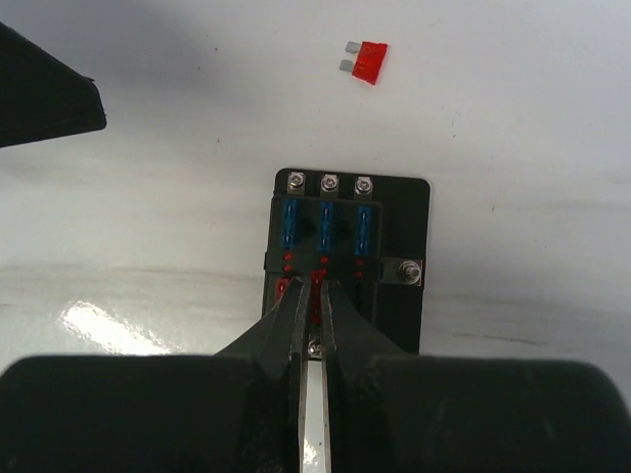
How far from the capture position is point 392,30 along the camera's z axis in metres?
0.189

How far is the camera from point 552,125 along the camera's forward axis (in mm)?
183

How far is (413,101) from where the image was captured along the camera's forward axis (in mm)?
187

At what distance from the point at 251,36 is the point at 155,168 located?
0.254 ft

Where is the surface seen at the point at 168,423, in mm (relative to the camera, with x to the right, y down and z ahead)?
(-11, 14, 30)

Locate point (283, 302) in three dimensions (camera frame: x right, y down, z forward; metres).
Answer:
(-0.009, 0.019, 0.114)

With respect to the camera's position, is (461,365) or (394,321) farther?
(394,321)

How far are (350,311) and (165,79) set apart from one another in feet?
0.493

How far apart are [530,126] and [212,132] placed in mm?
148

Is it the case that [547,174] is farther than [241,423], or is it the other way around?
[547,174]

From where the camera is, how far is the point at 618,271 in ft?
0.584

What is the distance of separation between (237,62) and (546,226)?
0.163 metres

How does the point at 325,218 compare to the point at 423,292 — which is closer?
the point at 325,218

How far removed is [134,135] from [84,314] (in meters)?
0.087

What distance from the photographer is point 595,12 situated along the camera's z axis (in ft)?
0.608

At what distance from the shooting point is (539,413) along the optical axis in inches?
1.20

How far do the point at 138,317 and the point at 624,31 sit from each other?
10.34 inches

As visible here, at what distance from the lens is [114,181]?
0.190 metres

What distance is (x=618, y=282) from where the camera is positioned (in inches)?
7.00

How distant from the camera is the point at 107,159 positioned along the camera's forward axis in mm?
191

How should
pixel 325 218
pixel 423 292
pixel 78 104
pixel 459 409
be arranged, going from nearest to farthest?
pixel 459 409
pixel 78 104
pixel 325 218
pixel 423 292

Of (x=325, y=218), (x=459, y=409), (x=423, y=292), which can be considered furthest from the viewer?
(x=423, y=292)

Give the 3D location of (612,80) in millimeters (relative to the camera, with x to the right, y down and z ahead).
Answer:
(138, -73, 183)
